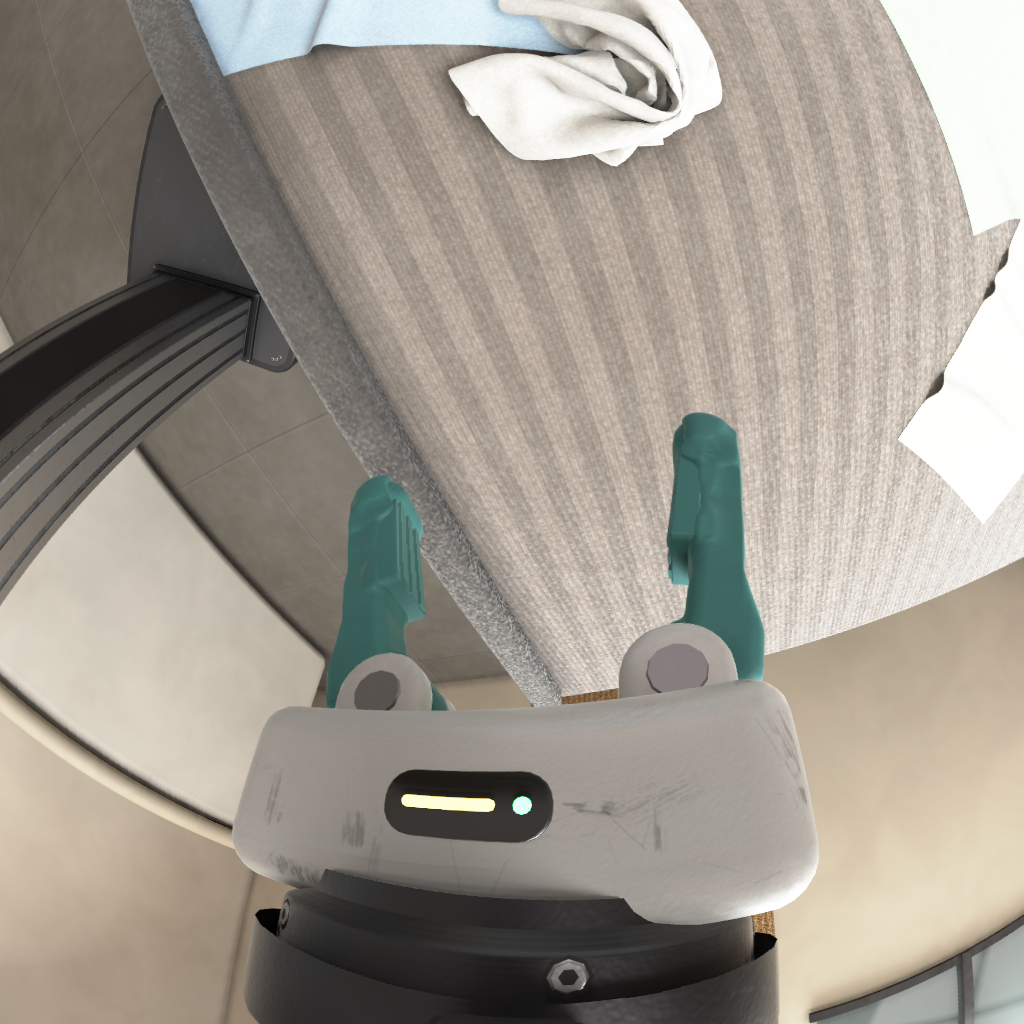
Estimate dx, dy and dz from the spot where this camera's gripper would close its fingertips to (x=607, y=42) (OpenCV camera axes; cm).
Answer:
(5.2, -28.2, 4.6)

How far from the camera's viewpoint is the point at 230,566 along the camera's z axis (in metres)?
1.336

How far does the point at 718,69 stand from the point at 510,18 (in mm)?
161

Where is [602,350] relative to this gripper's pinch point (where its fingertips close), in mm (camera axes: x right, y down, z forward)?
(71, -130, 248)

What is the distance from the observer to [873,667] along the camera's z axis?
1.093 meters

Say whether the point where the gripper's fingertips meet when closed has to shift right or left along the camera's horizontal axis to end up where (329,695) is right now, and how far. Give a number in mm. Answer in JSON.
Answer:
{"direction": "left", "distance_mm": 42}

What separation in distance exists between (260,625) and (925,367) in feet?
5.893

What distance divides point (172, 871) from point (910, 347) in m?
2.268

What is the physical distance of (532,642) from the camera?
2.145 feet

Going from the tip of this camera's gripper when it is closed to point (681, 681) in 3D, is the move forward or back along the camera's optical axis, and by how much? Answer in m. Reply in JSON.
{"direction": "back", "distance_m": 0.063}

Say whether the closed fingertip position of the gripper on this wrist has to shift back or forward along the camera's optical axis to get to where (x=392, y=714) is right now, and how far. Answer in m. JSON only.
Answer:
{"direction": "back", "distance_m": 0.069}

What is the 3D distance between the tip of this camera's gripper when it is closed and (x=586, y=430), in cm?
31.5

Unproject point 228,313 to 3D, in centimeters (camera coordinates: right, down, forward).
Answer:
(-40.7, -28.5, 51.9)

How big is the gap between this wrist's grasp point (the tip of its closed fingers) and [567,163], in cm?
29.5

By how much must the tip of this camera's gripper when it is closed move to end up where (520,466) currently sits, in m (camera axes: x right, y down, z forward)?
(0.002, -0.036, 0.333)

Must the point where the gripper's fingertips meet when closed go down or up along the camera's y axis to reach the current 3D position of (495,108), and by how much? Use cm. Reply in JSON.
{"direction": "up", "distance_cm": 27.8}

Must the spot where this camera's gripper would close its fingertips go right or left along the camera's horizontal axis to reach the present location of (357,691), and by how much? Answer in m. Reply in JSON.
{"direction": "left", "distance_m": 0.035}

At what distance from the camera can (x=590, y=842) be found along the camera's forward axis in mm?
35

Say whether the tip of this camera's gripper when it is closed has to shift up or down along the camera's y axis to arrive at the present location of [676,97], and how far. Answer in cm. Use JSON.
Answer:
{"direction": "up", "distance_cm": 23.2}

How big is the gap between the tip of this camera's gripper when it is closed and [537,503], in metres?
0.362
